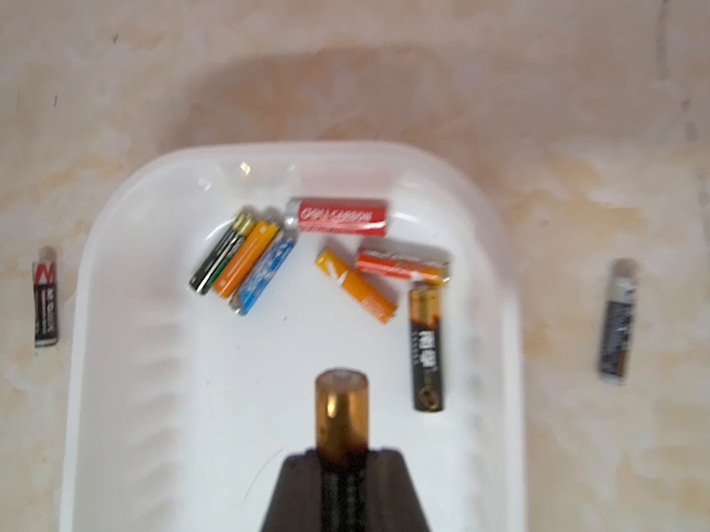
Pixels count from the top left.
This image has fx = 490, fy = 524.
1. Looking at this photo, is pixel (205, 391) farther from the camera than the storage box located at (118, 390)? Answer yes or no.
yes
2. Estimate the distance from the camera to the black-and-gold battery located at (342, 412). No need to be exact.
0.09 m
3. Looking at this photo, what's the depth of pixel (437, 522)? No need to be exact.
0.23 m
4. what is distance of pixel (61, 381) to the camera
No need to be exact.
0.26 m
